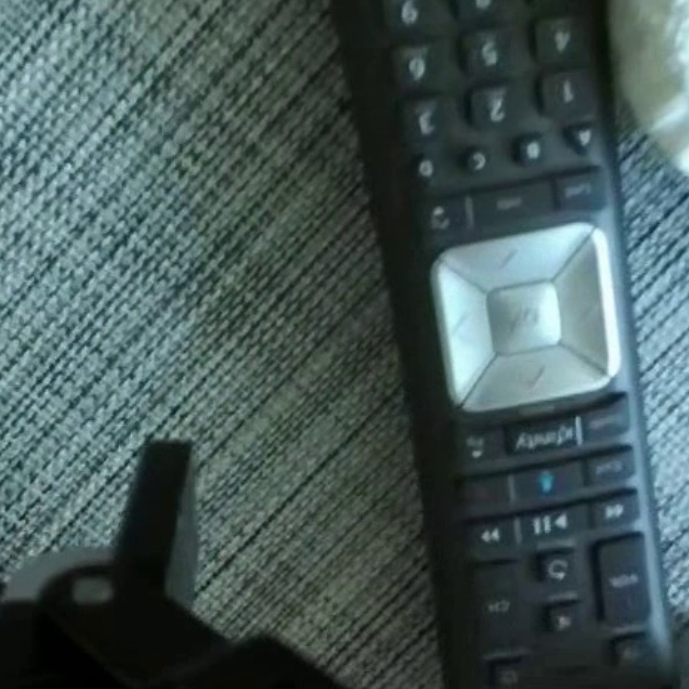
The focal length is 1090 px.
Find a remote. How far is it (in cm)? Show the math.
Position in the image: (398, 245)
Edge pixels: (385, 271), (623, 238)
Apparent size = √((623 − 385)² + (271 − 238)²) = 240 px
Physical size ≈ 4.6 cm
Depth = focal length × physical size / apparent size = 1090 × 4.6 / 240 = 20.9 cm
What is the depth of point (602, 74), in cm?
19.8
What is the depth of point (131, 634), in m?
0.107
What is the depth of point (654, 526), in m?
0.227
